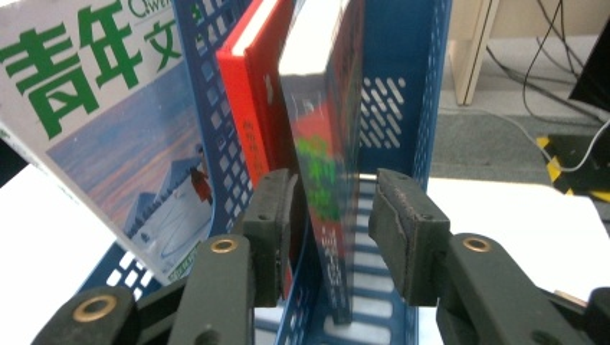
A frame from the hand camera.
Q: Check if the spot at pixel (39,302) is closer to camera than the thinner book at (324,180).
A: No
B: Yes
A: A
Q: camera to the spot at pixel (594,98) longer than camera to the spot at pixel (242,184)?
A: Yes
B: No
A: A
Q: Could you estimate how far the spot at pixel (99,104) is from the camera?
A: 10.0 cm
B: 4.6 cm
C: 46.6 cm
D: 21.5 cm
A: D
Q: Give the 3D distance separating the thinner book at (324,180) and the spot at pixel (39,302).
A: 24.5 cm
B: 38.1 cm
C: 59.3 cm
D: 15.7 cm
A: B
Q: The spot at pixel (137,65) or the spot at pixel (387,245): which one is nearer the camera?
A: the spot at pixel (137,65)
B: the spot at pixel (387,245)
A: B
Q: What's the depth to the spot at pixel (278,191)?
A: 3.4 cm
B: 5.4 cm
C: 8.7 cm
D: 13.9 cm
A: C
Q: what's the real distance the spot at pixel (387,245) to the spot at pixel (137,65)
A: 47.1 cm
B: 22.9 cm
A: B
